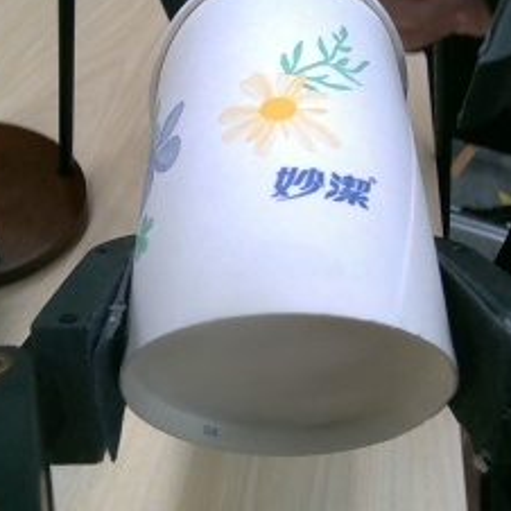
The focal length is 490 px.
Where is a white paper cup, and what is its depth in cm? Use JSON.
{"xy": [288, 358], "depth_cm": 6.5}
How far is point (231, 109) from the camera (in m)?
0.08
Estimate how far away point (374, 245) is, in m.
0.06
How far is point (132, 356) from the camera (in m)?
0.07
